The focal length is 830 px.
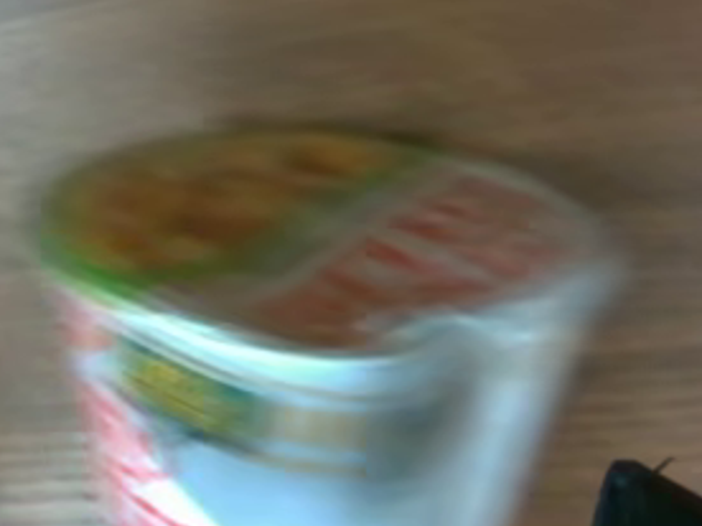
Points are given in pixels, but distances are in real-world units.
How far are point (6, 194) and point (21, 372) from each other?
5.1 centimetres

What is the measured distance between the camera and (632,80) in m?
0.179

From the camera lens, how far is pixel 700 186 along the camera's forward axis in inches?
7.22

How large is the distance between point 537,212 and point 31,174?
0.400 ft

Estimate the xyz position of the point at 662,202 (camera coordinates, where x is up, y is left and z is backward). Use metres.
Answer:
(0.013, -0.063, -0.185)

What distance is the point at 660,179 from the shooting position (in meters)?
0.184

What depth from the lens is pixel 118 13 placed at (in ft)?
0.611

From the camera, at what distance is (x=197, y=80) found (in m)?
0.189

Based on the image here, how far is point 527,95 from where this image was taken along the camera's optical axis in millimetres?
182

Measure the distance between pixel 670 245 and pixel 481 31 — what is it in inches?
2.35

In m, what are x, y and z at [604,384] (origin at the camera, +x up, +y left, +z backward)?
(-0.026, -0.054, -0.199)

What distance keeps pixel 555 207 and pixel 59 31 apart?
12.2cm

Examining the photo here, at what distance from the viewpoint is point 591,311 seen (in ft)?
0.637

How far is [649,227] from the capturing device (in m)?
0.187

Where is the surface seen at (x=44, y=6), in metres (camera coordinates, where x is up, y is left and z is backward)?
(0.063, 0.074, -0.188)

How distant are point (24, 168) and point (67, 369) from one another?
2.20 inches

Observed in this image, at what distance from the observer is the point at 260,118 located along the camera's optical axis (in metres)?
0.189
